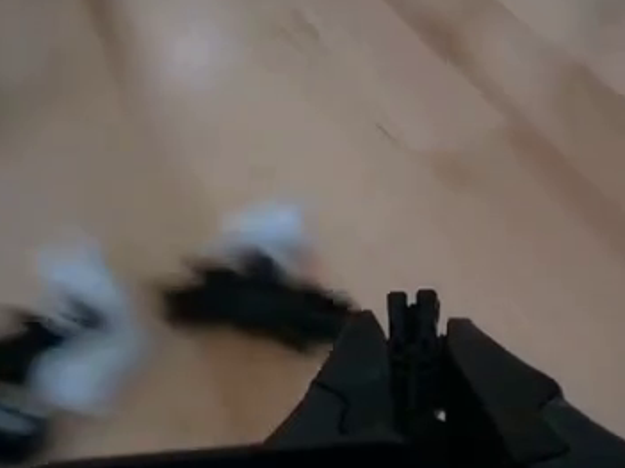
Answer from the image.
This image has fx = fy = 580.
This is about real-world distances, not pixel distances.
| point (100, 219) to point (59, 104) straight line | 7.5 cm |
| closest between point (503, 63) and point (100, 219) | point (100, 219) |
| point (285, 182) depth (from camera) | 20.4 cm |
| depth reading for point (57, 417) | 15.2 cm |
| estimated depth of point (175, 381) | 15.6 cm |
